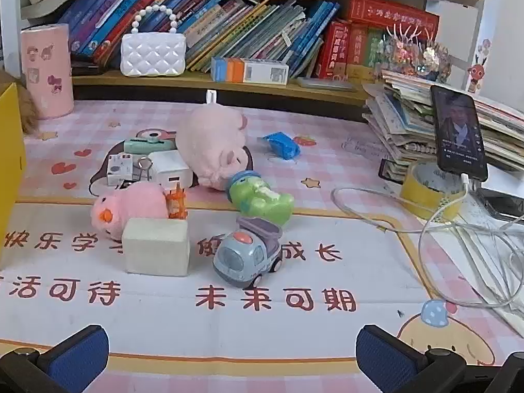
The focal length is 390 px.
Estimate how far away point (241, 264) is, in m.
0.305
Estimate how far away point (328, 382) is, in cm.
25.3
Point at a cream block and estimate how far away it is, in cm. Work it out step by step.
Pixel: (156, 247)
Opposite edges: (122, 246), (189, 248)
Size in pixels = √((189 − 122)² + (248 − 246)²) = 67 px
Actual size ≈ 5.5 cm
Distance from the camera = focal length × actual size / size in pixels = 390 × 5.5 / 67 = 32.0 cm
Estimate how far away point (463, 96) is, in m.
0.480
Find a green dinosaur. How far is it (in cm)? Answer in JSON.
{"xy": [263, 201], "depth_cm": 36.1}
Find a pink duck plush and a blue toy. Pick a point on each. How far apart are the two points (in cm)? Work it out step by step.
Pink duck plush: at (129, 211), depth ≈ 33.1 cm
Blue toy: at (282, 145), depth ≈ 52.3 cm
Difference in the image plane ≈ 19.2 cm
Depth difference = 52.3 − 33.1 = 19.2 cm
Straight-line distance = √(difference in the image plane² + depth difference²) = √(19.2² + 19.2²) = 27.2 cm
